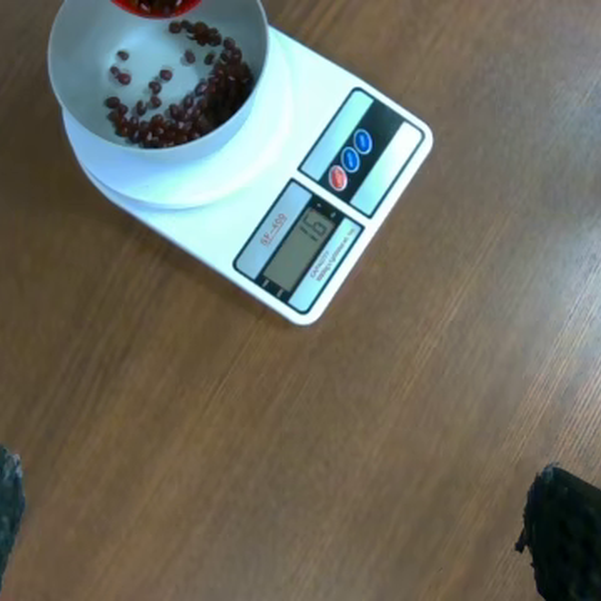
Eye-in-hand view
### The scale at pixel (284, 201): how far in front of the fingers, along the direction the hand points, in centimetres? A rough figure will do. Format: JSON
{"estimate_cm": 26}

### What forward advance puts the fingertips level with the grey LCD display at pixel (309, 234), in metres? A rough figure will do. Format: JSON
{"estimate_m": 0.25}

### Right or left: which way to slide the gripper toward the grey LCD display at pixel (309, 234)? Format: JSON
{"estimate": "right"}

